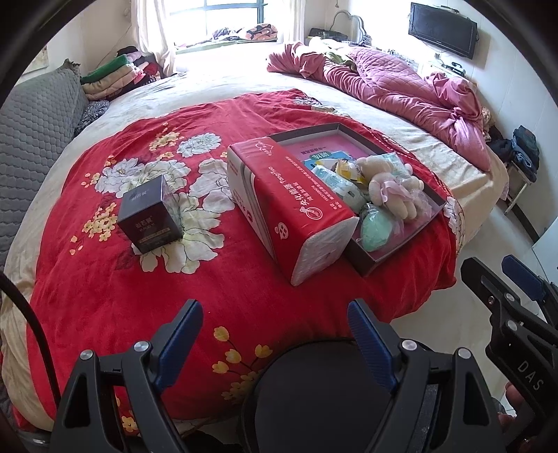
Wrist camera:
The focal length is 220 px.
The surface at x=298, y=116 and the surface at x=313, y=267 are 43.9 centimeters apart.
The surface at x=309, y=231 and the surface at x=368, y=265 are 10.0 centimeters apart.
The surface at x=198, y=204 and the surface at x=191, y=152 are 18.1 centimeters apart.
